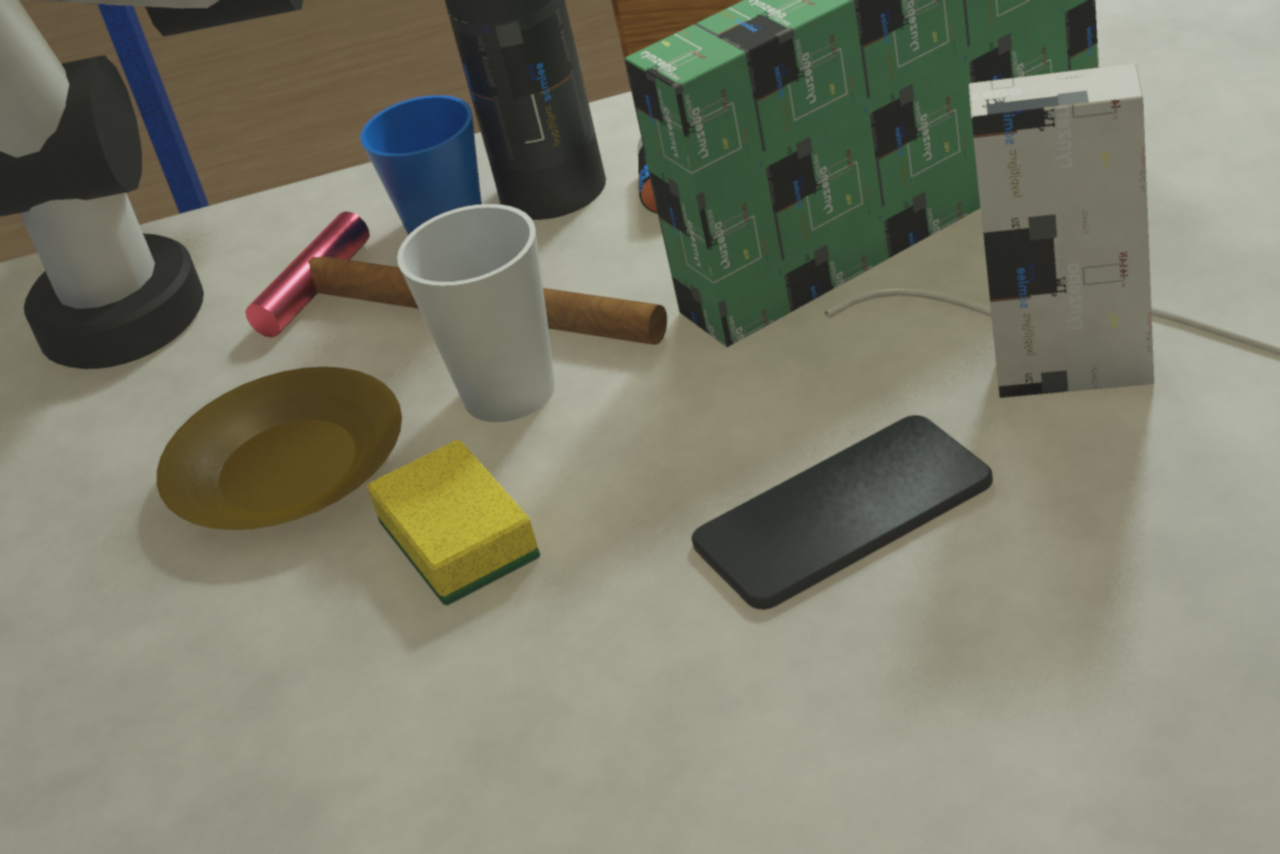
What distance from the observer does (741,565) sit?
1.051 metres

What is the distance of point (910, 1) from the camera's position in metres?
1.169

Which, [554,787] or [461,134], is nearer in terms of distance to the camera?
[554,787]

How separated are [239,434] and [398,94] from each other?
2437 mm

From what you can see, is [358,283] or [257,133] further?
[257,133]

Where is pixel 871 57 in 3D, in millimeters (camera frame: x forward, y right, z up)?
(1172, 135, 216)

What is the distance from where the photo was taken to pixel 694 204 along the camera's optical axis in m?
1.155

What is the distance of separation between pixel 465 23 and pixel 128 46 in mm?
1622

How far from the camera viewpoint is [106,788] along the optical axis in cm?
102.3

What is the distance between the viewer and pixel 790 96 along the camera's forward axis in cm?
115.2

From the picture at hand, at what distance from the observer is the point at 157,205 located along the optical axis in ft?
11.270

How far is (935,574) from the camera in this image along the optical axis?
1030 millimetres

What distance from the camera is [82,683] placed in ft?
3.573

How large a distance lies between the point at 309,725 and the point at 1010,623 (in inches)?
14.14

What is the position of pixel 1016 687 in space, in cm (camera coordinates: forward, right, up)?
(96.0, 18.0, -12.4)

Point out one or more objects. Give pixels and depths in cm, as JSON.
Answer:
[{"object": "phone", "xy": [840, 511], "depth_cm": 106.9}, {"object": "box", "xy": [1065, 229], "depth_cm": 105.5}]

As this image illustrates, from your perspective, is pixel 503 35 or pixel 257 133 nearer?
pixel 503 35

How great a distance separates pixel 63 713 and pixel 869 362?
0.493 metres
